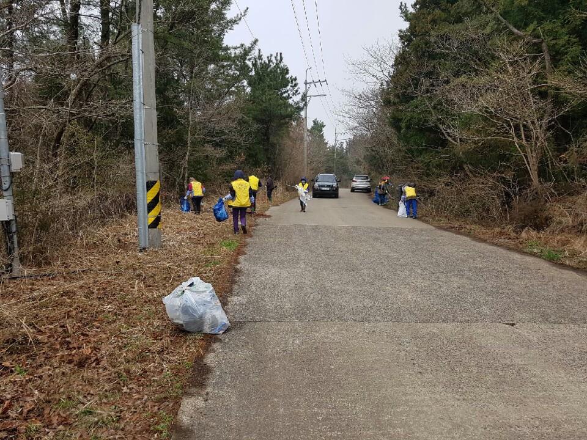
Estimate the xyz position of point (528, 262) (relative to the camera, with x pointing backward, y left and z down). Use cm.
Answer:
(-831, -459, 83)

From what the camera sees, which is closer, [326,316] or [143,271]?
[326,316]

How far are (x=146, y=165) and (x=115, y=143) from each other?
11515 mm

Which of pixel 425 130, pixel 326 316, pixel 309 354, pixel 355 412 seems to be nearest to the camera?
pixel 355 412

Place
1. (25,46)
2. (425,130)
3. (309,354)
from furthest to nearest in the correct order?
(425,130) > (25,46) > (309,354)

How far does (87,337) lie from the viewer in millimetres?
4312

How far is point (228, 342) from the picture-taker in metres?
4.46

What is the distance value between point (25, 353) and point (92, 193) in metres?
6.65

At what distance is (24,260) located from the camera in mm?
7000

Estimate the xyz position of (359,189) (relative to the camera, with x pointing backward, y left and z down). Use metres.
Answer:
(-38.47, -6.00, -2.79)

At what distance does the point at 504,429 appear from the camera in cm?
299

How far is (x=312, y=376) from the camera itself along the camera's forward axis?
3.75m

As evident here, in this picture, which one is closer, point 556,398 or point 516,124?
point 556,398

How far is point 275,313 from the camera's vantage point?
537cm

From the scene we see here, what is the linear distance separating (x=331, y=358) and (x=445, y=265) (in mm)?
4699

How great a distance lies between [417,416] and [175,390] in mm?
1914

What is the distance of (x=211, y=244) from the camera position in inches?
368

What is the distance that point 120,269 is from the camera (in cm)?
679

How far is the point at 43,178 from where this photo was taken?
7.79 metres

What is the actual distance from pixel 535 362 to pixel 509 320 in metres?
1.14

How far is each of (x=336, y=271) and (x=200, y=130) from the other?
18013 millimetres

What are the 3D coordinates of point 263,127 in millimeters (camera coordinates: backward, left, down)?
(-34531, 2456, -7516)

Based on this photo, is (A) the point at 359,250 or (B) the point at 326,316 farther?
(A) the point at 359,250
